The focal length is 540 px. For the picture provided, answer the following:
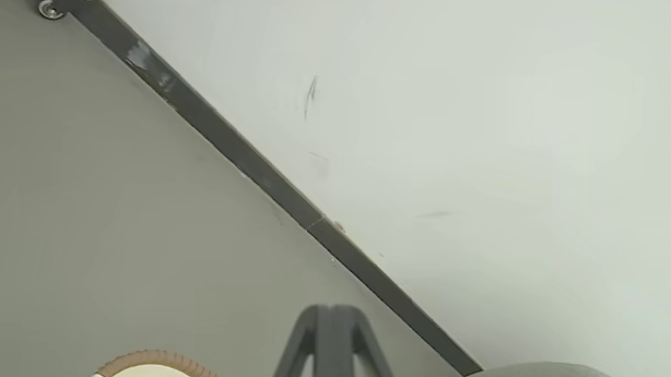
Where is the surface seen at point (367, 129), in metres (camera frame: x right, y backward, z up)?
(0.050, -0.854, 0.089)

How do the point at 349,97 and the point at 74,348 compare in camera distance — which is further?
the point at 349,97

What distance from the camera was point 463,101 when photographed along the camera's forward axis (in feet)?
2.609

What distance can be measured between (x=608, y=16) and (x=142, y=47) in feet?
2.147

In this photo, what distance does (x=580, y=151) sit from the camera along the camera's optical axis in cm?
79.0

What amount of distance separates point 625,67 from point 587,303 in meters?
0.427

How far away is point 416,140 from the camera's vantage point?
33.29 inches

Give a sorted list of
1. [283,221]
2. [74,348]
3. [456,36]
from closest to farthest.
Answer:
[74,348] → [456,36] → [283,221]

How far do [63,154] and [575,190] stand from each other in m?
0.730

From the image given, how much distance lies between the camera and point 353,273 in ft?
3.319

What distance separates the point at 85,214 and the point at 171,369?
29.4cm

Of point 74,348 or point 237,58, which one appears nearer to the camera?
point 74,348

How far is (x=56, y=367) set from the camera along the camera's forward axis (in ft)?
1.751

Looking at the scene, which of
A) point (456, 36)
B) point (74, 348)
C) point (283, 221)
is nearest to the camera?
point (74, 348)

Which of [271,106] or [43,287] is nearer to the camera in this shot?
[43,287]

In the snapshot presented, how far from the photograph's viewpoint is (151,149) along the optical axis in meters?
0.808

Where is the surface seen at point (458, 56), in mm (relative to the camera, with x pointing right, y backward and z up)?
(168, -765, 178)

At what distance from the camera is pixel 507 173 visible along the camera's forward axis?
0.836m

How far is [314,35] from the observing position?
79.6 centimetres

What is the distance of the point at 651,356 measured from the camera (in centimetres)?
95.7

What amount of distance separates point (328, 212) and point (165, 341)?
0.400 metres

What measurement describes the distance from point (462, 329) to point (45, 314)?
761 millimetres

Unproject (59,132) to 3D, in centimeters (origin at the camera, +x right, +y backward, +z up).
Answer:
(-35.6, -70.8, 7.1)
